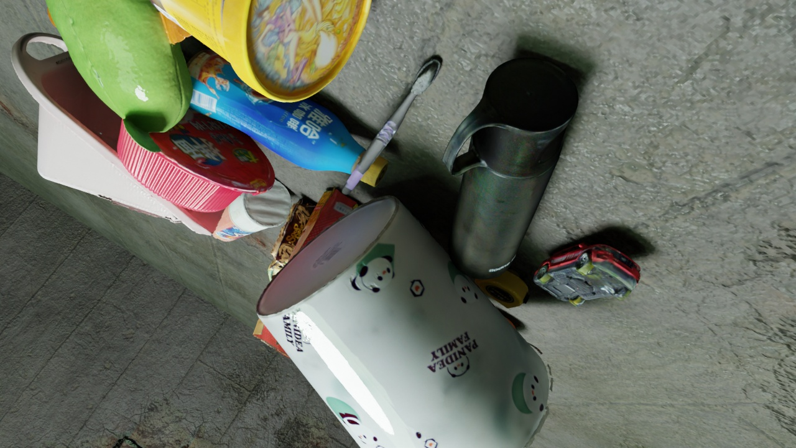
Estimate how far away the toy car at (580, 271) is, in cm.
52.8
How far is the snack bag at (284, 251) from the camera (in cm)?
71.6
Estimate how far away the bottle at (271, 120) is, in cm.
56.9
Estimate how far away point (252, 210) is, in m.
0.85
